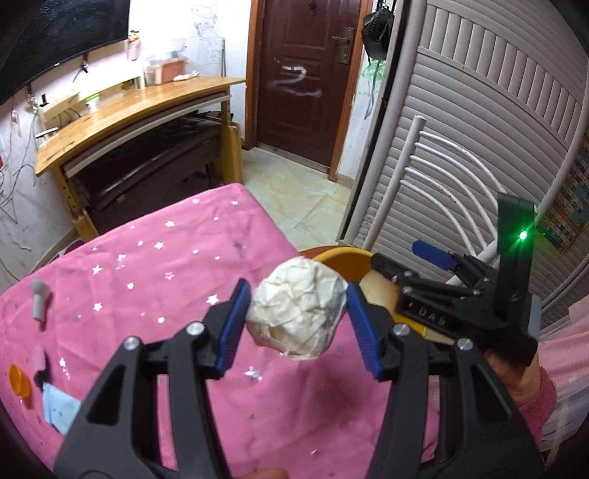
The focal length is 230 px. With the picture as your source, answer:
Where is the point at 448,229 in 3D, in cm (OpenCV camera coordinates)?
(61.9, -1.1, 78.7)

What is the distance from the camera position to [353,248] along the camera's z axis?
0.40m

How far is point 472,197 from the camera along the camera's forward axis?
14.73 inches

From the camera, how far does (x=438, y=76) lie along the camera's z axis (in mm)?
492

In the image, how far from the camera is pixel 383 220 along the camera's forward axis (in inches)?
24.70

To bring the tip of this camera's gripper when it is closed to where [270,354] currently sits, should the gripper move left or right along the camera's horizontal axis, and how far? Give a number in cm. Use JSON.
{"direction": "left", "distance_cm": 2.3}

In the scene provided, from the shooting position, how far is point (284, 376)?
15.4cm

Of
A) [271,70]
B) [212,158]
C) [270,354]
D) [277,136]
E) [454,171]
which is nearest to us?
[270,354]

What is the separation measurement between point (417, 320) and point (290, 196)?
1.42 m

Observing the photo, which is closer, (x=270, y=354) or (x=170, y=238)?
(x=270, y=354)

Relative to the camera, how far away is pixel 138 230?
0.23 metres

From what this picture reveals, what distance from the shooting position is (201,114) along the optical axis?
4.167 ft

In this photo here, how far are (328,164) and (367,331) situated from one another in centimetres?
173.0

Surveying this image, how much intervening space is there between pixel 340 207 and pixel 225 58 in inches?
62.90

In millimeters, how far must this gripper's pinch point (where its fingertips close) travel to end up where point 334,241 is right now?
1172

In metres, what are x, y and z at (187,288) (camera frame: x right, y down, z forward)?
(-0.107, 0.054, 0.197)

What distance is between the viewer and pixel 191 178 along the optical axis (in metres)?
1.52

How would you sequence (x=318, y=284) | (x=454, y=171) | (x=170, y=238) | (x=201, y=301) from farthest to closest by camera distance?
(x=454, y=171), (x=170, y=238), (x=201, y=301), (x=318, y=284)

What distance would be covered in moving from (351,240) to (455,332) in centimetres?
101.5

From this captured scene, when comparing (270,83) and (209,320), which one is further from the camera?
(270,83)

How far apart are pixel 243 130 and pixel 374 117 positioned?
1.46 meters

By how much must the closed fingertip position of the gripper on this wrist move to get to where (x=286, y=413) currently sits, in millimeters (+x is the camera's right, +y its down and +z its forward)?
(-9, 104, 2)

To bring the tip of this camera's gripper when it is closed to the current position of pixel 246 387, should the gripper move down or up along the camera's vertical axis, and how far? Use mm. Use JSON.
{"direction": "down", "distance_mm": 86}

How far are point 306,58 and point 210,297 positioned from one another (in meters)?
1.65

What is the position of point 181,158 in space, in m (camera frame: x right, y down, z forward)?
(-0.603, -0.381, 1.018)

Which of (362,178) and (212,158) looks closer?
(362,178)

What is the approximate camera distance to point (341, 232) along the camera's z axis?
1119 mm
